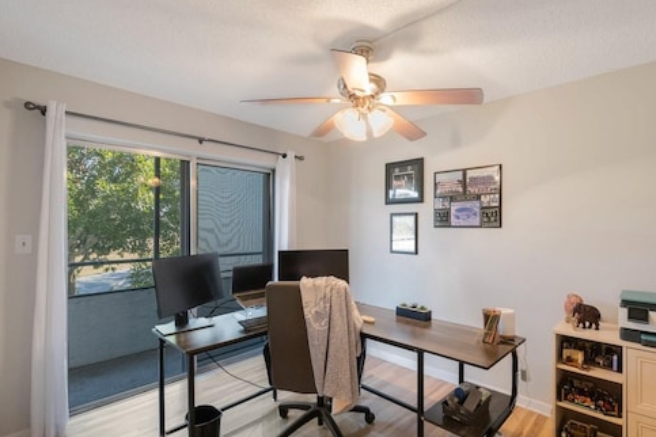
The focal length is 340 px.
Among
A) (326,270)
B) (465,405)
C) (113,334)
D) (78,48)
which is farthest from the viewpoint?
(113,334)

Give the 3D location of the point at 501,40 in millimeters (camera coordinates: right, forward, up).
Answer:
(977, 1817, 992)

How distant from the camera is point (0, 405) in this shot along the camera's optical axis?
7.57 feet

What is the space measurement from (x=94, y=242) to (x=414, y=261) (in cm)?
276

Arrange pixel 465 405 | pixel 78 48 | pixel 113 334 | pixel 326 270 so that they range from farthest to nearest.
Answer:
1. pixel 113 334
2. pixel 326 270
3. pixel 78 48
4. pixel 465 405

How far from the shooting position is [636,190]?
1.97 metres

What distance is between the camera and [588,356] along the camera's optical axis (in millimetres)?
1941

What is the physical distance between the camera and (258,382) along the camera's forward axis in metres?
3.08

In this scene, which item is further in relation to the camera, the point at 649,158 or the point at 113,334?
the point at 113,334

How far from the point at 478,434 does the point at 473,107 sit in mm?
2401

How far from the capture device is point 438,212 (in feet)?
9.87

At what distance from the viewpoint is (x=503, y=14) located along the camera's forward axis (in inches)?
62.9

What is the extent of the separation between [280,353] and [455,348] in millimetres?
1015

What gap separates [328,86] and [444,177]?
4.21 ft

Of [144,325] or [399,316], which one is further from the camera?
[144,325]

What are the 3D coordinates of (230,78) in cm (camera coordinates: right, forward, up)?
(-67, 249, 99)

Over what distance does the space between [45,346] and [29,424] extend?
0.53 metres

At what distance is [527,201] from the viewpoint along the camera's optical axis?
2459 millimetres

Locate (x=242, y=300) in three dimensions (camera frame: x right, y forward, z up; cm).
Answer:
(-63, 263, -63)

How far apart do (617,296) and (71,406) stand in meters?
3.98

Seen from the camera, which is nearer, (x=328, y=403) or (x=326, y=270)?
(x=328, y=403)

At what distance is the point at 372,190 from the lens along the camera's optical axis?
3.63 m

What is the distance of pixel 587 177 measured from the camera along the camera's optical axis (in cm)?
218
